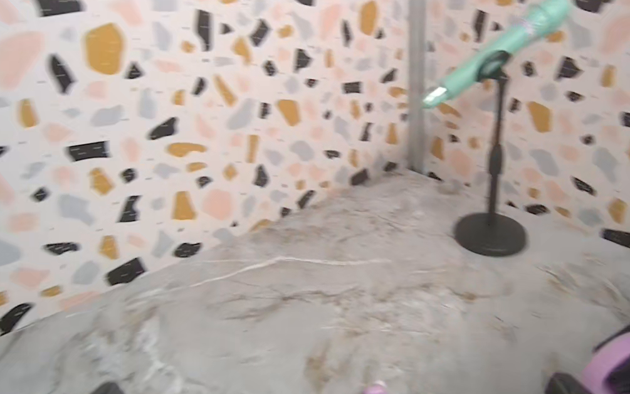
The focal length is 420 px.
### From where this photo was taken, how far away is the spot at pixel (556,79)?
70.6 centimeters.

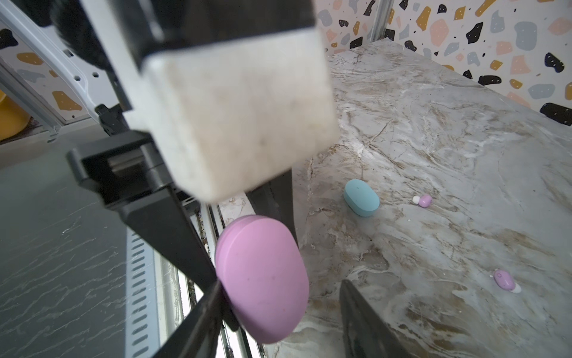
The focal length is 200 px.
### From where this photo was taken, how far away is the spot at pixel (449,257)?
28.0 centimeters.

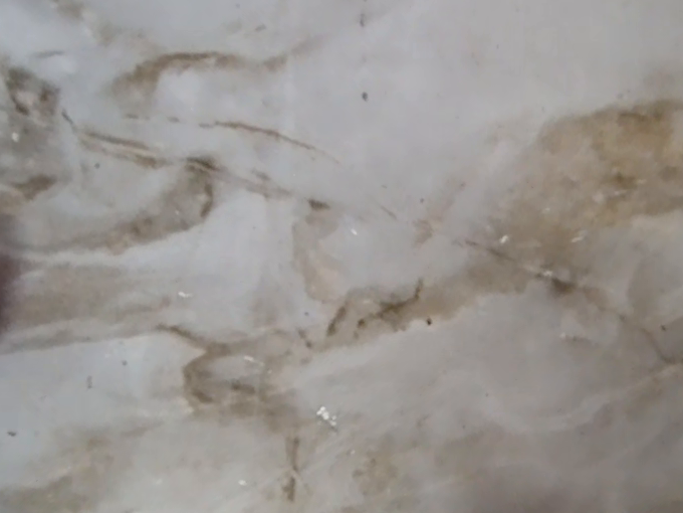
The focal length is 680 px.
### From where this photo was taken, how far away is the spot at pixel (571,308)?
11.7 centimeters.

